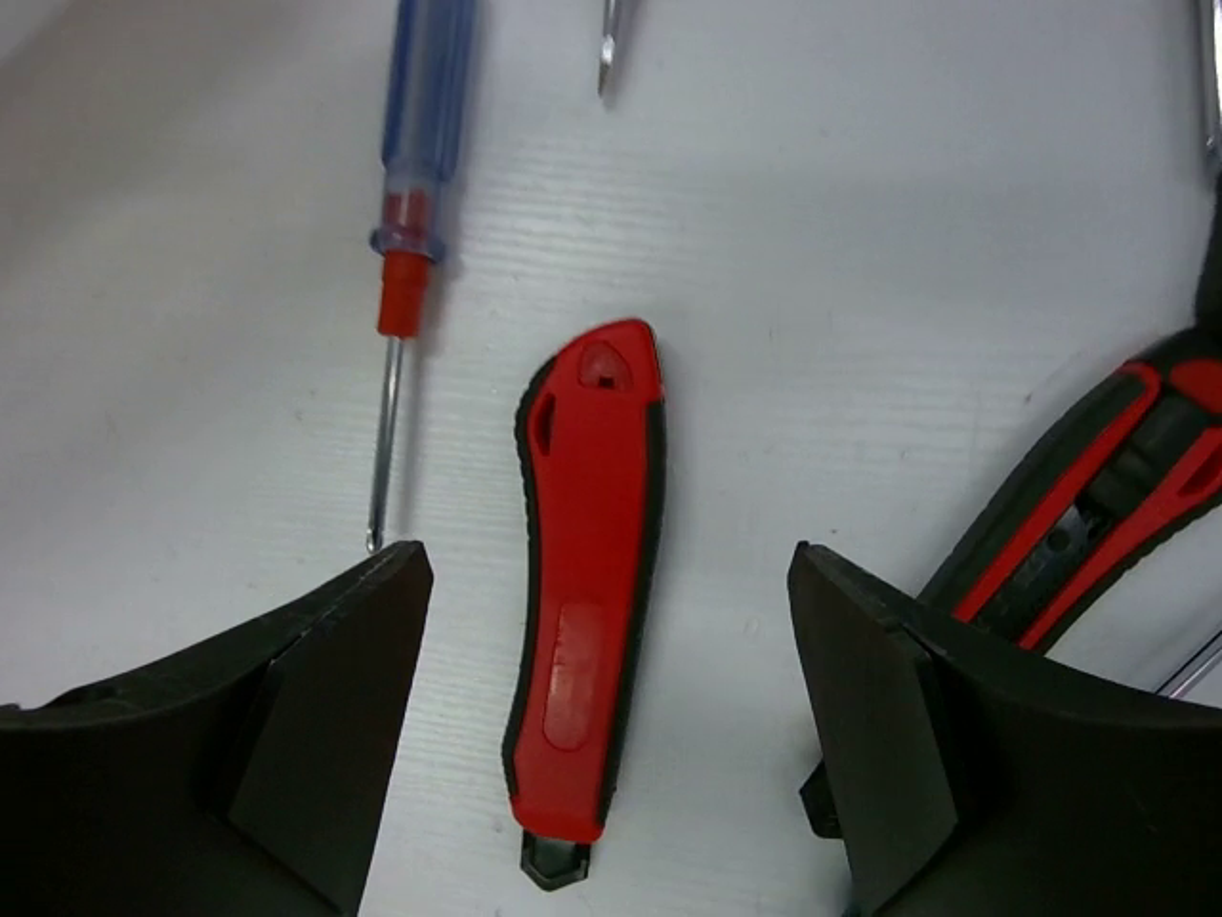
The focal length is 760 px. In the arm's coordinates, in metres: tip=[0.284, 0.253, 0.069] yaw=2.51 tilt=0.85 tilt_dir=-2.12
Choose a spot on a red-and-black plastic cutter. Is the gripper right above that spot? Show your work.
Red-and-black plastic cutter: at (587, 593)
Where the gripper would land: (623, 533)
Offset right in the picture ≈ -0.010 m
Offset up in the picture ≈ -0.016 m
Picture right, in the arm's axes = (cos(yaw), sin(yaw)) = (cos(2.51), sin(2.51)) = (-0.807, 0.590)
Picture up, in the arm's axes = (-sin(yaw), cos(yaw)) = (-0.590, -0.807)
Move = offset right × picture right + offset up × picture up = -0.010 × (-0.807, 0.590) + (-0.016) × (-0.590, -0.807) = (0.018, 0.007) m
New position = tip + move = (0.284, 0.253) + (0.018, 0.007) = (0.302, 0.260) m
Length of the move = √(0.018² + 0.007²) = 0.019 m
Lined up (within 0.02 m)? 0.019 < 0.02, so yes
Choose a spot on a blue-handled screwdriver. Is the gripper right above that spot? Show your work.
Blue-handled screwdriver: at (417, 115)
Where the gripper would land: (623, 533)
Offset right in the picture ≈ -0.055 m
Offset up in the picture ≈ 0.111 m
Picture right, in the arm's axes = (cos(yaw), sin(yaw)) = (cos(2.51), sin(2.51)) = (-0.807, 0.590)
Picture up, in the arm's axes = (-sin(yaw), cos(yaw)) = (-0.590, -0.807)
Move = offset right × picture right + offset up × picture up = -0.055 × (-0.807, 0.590) + 0.111 × (-0.590, -0.807) = (-0.021, -0.122) m
New position = tip + move = (0.284, 0.253) + (-0.021, -0.122) = (0.263, 0.131) m
Length of the move = √((-0.021)² + (-0.122)²) = 0.124 m
Lined up (within 0.02 m)? 0.124 ≥ 0.02, so no
